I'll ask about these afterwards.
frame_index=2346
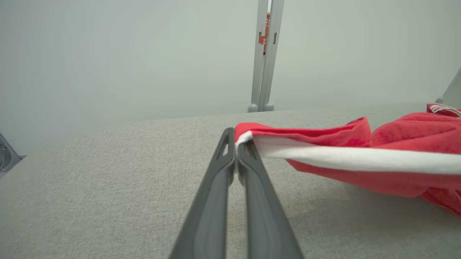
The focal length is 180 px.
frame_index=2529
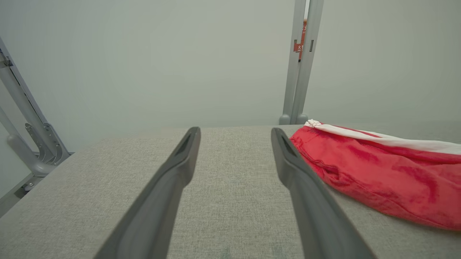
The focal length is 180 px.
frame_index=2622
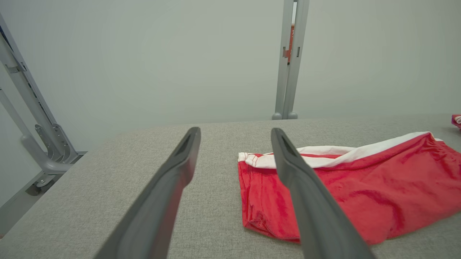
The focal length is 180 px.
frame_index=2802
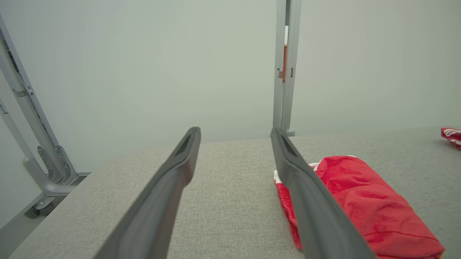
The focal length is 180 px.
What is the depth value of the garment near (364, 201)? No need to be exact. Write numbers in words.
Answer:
One hundred ninety-two millimetres
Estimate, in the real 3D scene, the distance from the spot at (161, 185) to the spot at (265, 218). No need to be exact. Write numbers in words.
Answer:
Two hundred twenty-two millimetres
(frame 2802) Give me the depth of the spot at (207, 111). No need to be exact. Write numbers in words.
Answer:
Seven hundred twenty-eight millimetres
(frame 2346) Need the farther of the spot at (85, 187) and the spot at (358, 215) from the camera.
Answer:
The spot at (85, 187)
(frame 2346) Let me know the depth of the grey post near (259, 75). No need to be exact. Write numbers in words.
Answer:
Six hundred fifty-five millimetres
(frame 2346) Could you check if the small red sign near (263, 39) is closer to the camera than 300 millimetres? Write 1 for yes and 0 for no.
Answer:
0
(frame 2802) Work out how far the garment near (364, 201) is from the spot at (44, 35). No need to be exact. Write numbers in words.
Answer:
Nine hundred eighty-eight millimetres
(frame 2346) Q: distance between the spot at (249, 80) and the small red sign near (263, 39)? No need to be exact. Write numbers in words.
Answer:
One hundred forty-eight millimetres
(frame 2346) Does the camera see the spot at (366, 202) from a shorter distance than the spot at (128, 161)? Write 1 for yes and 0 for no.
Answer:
1
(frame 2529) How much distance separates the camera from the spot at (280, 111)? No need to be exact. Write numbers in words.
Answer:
Six hundred seventy millimetres
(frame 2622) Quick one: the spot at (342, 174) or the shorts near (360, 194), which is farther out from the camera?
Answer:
The spot at (342, 174)
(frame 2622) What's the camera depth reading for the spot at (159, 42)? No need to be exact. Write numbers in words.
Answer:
Six hundred nine millimetres
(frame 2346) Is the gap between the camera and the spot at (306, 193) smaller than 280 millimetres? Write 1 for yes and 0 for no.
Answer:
1
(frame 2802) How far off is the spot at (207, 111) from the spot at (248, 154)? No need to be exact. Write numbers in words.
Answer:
Three hundred eighty-four millimetres
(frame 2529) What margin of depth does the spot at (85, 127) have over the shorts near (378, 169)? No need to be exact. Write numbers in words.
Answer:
Five hundred millimetres
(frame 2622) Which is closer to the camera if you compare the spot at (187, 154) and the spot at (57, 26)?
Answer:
The spot at (187, 154)
